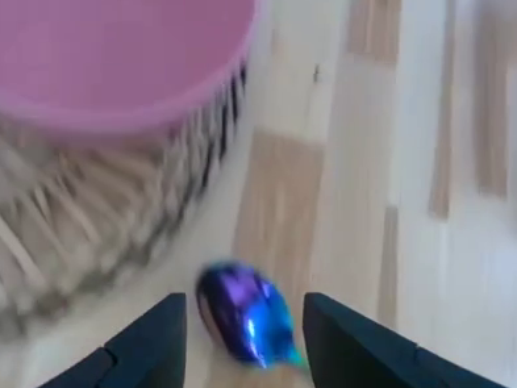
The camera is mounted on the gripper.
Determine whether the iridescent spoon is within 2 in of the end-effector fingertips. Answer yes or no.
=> no
